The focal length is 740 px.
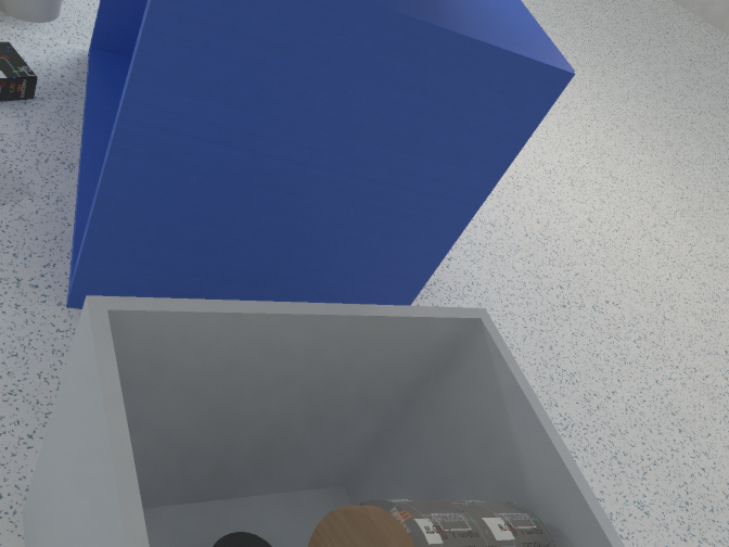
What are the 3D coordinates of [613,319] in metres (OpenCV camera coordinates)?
(0.331, 0.061, 1.008)

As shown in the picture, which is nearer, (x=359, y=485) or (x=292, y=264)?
(x=359, y=485)

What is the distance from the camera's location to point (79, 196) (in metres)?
0.704

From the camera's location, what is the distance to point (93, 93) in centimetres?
83.1

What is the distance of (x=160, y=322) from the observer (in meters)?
0.379

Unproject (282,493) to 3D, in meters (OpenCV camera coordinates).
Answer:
(-0.065, 0.175, 0.587)

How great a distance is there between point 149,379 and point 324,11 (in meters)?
0.259

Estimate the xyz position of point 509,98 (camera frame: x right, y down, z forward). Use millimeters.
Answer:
(109, -132, 565)

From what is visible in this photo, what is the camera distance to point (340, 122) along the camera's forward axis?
546mm

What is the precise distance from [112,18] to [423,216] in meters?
0.500

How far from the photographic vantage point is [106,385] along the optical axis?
32.7 cm

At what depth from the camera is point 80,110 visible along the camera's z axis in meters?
0.821

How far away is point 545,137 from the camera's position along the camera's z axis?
4.452ft

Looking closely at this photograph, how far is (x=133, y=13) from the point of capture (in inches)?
34.54

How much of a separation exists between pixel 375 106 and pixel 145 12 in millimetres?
173

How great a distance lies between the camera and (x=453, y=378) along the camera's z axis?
0.509m

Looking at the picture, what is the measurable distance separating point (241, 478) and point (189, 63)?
0.974 ft

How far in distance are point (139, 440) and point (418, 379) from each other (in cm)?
19.3

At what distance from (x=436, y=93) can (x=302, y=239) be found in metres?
0.166
